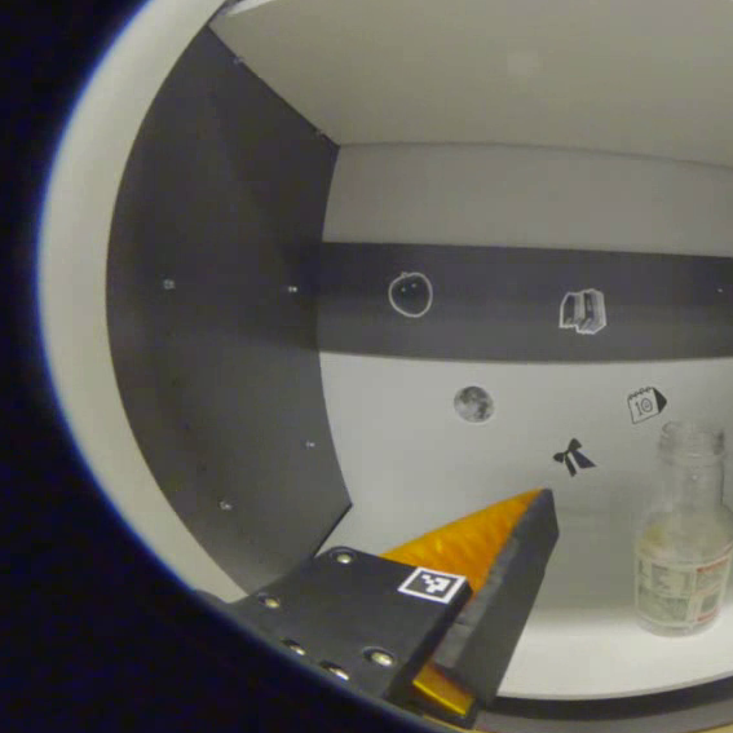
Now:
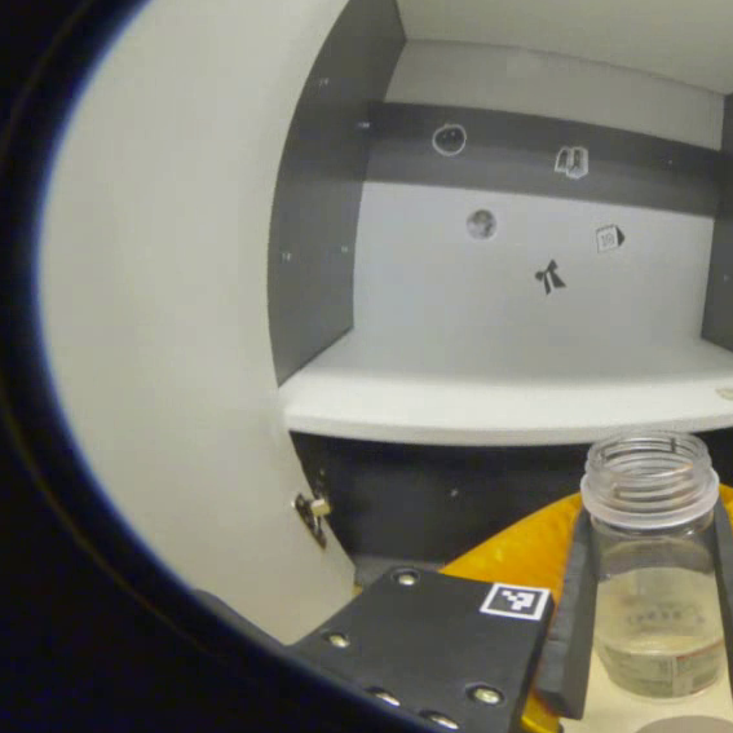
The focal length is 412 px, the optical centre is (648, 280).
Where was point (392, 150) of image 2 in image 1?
[342, 311]
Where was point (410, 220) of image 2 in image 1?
[384, 401]
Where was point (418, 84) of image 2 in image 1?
[361, 213]
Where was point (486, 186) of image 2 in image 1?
[472, 355]
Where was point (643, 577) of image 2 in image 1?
moved
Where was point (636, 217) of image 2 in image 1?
[679, 373]
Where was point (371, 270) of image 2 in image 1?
[354, 456]
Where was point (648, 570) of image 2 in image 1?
moved
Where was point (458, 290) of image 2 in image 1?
[460, 481]
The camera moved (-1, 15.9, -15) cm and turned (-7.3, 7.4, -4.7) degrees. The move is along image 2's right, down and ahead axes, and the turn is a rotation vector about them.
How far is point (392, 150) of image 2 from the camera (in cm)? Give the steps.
Match in image 1: (342, 311)
Lens distortion: too large to triangulate
Depth by eye ≈ 43.5 cm
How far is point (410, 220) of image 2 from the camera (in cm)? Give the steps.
Match in image 1: (384, 401)
Lens distortion: too large to triangulate
Depth by eye ≈ 46.0 cm
